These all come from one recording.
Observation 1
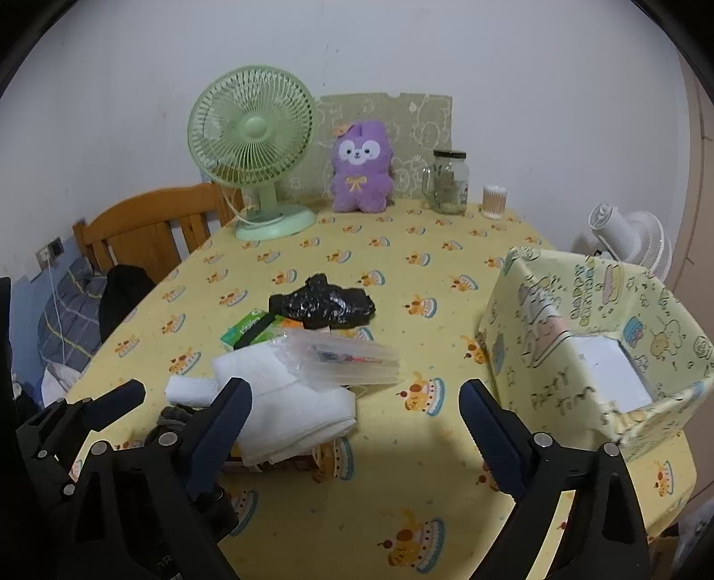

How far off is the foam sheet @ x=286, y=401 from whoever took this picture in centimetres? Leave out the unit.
14.8
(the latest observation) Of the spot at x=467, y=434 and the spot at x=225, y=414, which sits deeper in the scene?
spot at x=467, y=434
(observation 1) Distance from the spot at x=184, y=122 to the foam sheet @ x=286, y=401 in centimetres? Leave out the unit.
81.7
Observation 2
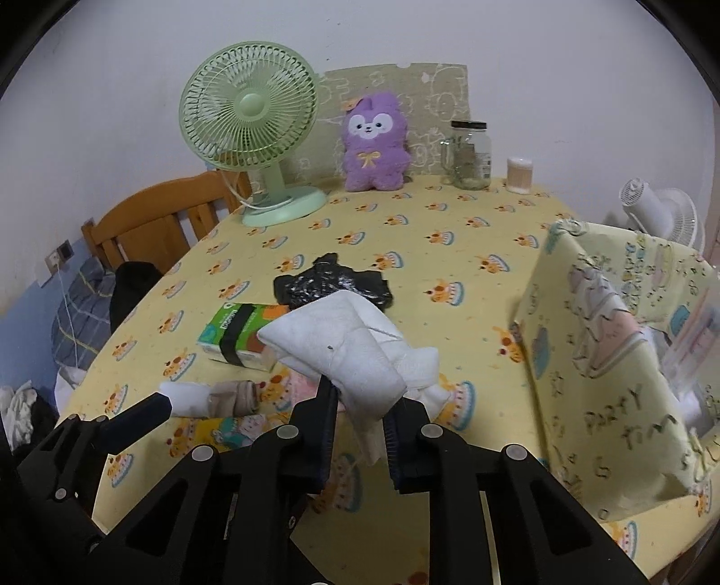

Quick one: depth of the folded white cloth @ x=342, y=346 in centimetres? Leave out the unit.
10.7
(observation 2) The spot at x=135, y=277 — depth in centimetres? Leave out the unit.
62.0
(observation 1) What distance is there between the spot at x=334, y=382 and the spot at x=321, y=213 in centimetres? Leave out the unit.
50.0
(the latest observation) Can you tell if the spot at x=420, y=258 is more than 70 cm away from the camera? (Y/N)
N
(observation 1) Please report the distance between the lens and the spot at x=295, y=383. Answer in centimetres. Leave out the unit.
15.8
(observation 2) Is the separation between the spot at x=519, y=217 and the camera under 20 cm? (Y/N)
N
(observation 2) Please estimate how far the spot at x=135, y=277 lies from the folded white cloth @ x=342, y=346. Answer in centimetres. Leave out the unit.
83.4
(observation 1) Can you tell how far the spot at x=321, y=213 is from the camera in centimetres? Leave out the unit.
59.1
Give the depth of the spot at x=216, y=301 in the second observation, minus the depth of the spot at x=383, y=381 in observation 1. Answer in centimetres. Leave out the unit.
8.5
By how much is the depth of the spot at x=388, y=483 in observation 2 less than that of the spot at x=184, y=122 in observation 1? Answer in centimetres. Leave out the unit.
40.3
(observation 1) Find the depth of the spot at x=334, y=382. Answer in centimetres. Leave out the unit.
16.5
